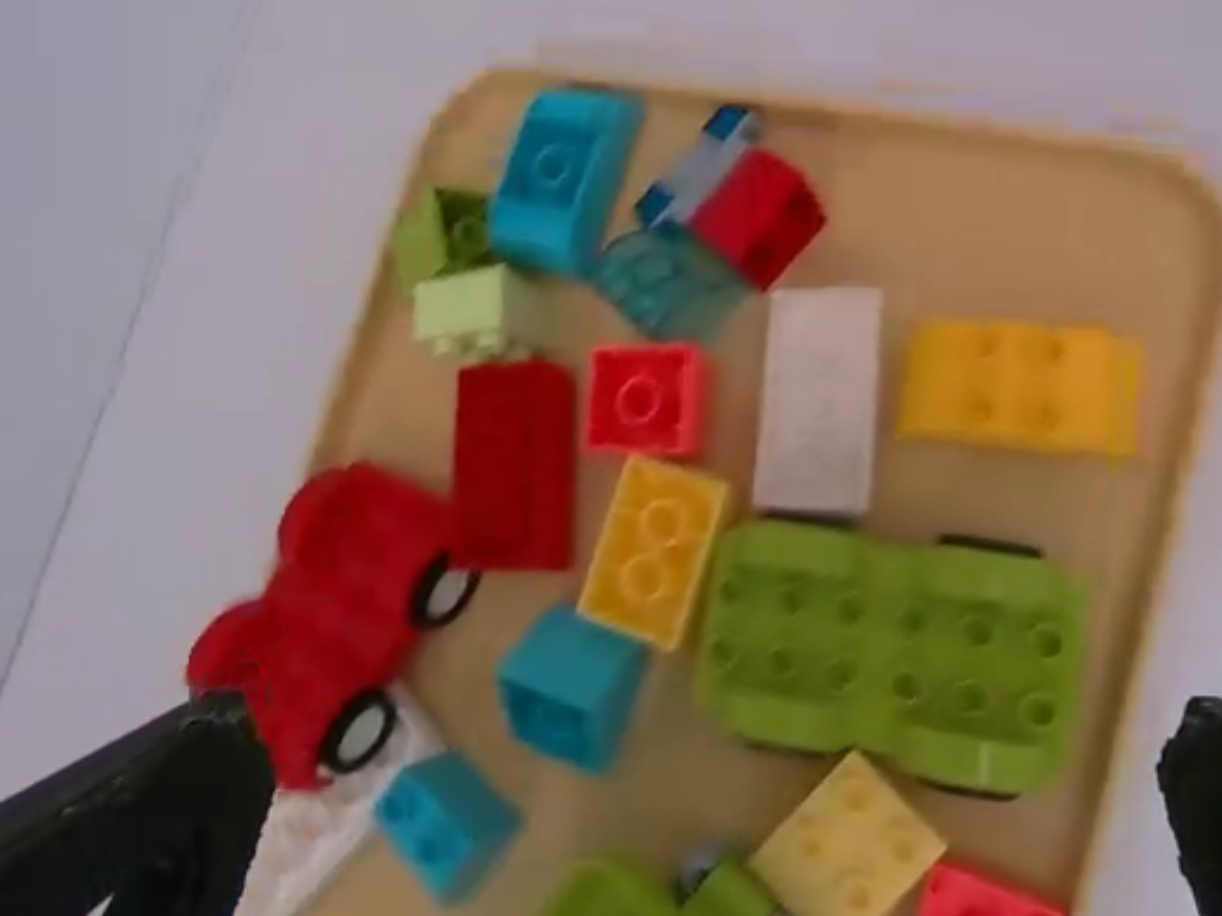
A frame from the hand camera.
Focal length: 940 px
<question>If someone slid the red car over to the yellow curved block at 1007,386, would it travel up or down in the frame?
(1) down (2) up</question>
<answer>(2)</answer>
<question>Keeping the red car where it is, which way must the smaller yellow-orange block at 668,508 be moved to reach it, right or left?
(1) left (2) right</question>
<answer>(1)</answer>
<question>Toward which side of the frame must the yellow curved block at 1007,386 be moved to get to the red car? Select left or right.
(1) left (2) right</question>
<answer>(1)</answer>
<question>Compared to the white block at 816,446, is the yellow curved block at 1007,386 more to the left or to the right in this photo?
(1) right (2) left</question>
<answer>(1)</answer>
